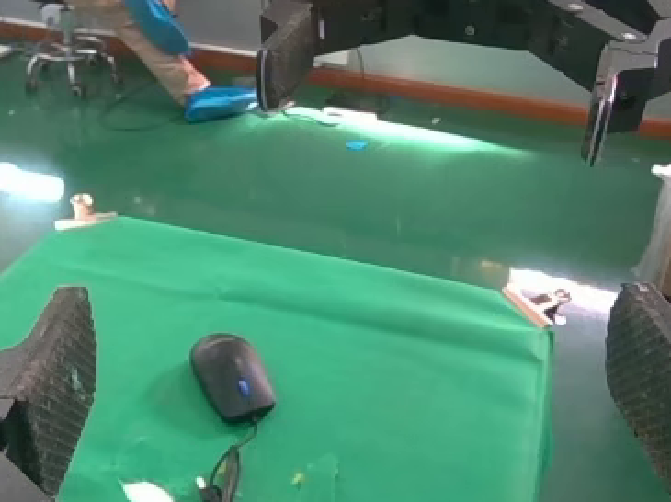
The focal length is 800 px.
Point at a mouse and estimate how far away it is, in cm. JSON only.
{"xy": [230, 377], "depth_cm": 68.9}
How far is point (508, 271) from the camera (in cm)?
203.5
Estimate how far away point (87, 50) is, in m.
2.95
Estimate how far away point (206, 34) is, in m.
3.00
